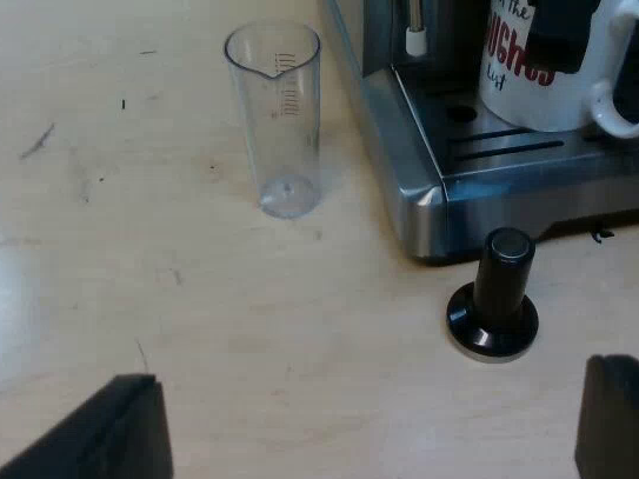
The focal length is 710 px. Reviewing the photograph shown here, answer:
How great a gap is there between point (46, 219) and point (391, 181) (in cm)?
22.0

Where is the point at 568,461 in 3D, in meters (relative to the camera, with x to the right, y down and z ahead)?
(0.120, 0.107, 0.339)

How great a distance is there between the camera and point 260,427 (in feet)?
1.172

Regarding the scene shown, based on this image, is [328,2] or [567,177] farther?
[328,2]

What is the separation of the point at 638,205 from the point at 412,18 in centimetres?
17.3

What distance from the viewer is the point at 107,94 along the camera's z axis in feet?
1.808

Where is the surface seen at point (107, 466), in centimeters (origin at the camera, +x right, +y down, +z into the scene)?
(-2.7, 3.0, 9.4)

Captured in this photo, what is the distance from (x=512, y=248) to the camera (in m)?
0.341

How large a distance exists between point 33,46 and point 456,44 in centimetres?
34.8

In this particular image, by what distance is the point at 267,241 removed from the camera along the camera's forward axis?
44.3 cm

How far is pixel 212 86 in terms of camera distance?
21.83 inches

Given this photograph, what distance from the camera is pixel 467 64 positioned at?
0.466 m

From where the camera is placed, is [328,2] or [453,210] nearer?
[453,210]

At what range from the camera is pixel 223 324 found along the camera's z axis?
1.318 feet

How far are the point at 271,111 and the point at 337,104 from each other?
0.155 m

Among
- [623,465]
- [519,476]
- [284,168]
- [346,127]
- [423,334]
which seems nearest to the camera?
[623,465]

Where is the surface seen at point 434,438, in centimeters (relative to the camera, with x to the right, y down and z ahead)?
(5.7, 9.9, 35.0)

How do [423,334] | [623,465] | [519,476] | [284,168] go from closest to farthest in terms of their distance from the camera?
1. [623,465]
2. [519,476]
3. [423,334]
4. [284,168]

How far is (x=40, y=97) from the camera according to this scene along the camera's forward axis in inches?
21.69

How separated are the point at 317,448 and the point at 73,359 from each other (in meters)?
0.142

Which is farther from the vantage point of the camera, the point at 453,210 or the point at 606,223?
the point at 606,223

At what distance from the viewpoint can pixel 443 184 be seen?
0.394 metres

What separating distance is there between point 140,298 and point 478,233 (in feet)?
0.650
